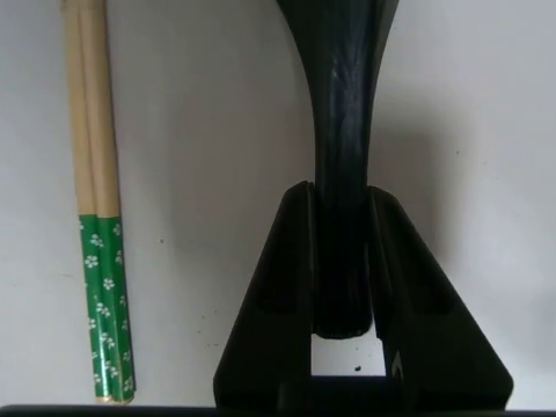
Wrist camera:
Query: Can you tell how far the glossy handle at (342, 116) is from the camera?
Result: About 0.102 m.
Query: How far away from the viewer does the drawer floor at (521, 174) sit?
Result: Around 0.126 m.
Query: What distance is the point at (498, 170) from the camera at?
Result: Close to 0.126 m.
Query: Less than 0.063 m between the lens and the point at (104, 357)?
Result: No
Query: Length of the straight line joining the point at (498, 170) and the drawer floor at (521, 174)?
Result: Straight line: 0.008 m.
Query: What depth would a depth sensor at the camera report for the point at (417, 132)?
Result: I'd estimate 0.128 m.
